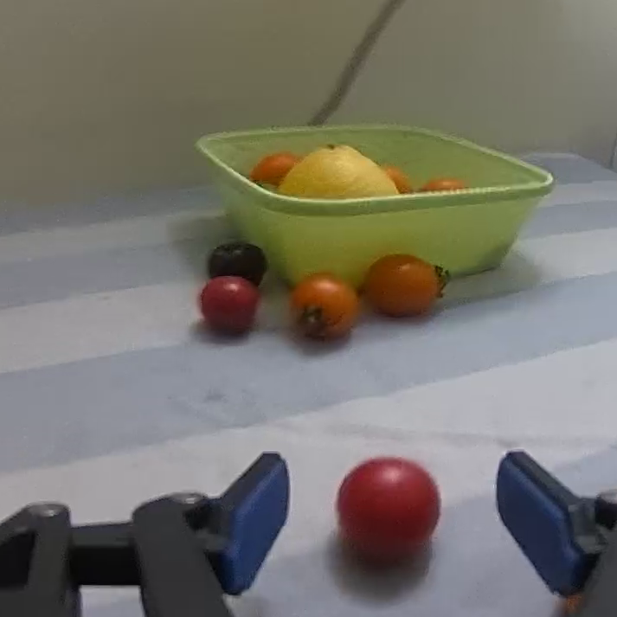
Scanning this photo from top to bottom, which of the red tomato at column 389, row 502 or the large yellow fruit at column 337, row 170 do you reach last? The red tomato
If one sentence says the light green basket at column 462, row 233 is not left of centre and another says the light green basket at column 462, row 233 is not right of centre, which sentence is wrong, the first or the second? The second
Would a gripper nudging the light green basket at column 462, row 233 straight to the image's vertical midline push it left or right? Left
